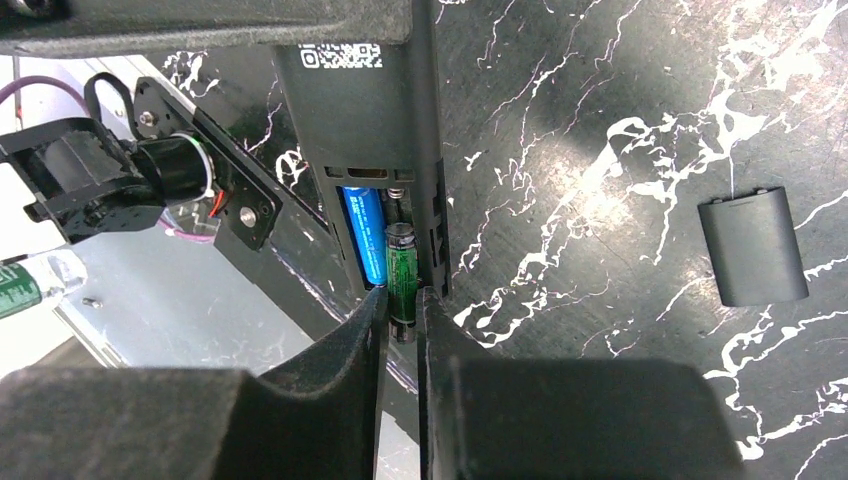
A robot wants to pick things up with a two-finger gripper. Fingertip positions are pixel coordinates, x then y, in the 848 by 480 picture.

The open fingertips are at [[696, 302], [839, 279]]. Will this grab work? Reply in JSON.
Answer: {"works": true}

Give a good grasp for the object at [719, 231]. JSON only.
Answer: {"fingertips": [[735, 178], [765, 312]]}

